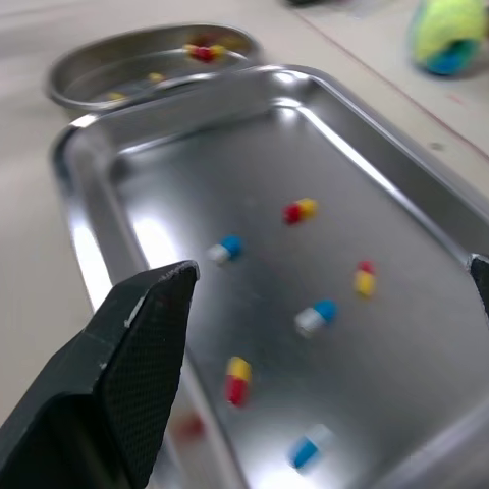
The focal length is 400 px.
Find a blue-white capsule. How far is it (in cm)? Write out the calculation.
Pixel: (307, 450)
Edges: (292, 465), (328, 429)
Span in the image = √((328 - 292)² + (465 - 429)²) = 51 px
Physical span ≈ 2.0 cm
Depth = focal length · physical span / span in the image = 400 · 2.0 / 51 = 15.7 cm
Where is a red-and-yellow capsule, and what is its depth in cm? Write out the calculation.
Pixel: (238, 371)
Edges: (235, 404), (240, 358)
Span in the image = √((240 - 235)² + (404 - 358)²) = 46 px
Physical span ≈ 2.1 cm
Depth = focal length · physical span / span in the image = 400 · 2.1 / 46 = 18.3 cm
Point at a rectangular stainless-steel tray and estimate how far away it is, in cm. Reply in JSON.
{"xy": [164, 177], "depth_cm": 27.1}
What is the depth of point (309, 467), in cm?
15.9
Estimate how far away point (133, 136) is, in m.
0.29
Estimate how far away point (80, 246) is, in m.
0.20
